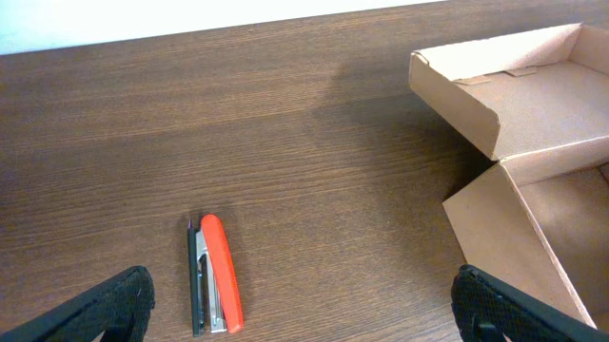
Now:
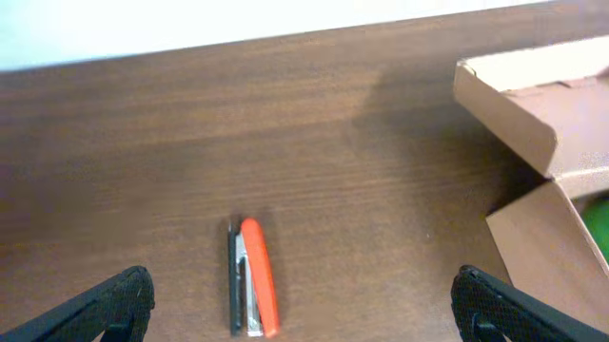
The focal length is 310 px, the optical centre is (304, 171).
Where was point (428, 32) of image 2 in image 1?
[385, 24]
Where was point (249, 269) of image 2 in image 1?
[211, 265]
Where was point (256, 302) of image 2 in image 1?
[219, 299]
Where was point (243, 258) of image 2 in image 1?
[204, 255]
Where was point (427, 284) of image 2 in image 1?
[389, 269]
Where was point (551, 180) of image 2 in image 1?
[496, 162]
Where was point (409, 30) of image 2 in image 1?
[367, 22]
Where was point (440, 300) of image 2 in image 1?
[401, 285]
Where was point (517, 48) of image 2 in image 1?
[468, 40]
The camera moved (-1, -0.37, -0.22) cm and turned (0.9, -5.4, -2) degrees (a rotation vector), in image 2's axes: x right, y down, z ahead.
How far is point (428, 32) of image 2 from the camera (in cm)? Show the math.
Match in image 1: (385, 24)
Lens distortion: small
With the camera's turn undone = (385, 24) rotated by (-0.9, 5.4, 2) degrees = (422, 29)
Disparity in x = 422 - 428 = -6 px, too small to triangulate
Estimated depth ≈ 41.5 cm
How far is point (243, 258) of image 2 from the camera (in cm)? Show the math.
Match in image 1: (204, 255)
Lens distortion: small
With the camera's turn undone = (204, 255) rotated by (-0.9, 5.4, 2) degrees = (232, 255)
Disparity in x = 232 - 243 = -11 px
Pixels from centre = 232 - 304 = -72 px
Depth = (focal length × move right - pixels from centre × move ahead) / disparity = (310 × (-1) - (-72) × (-0.22)) / (-11) = (-310 - 15.84) / (-11) = -325.84 / (-11) = 29.6 cm
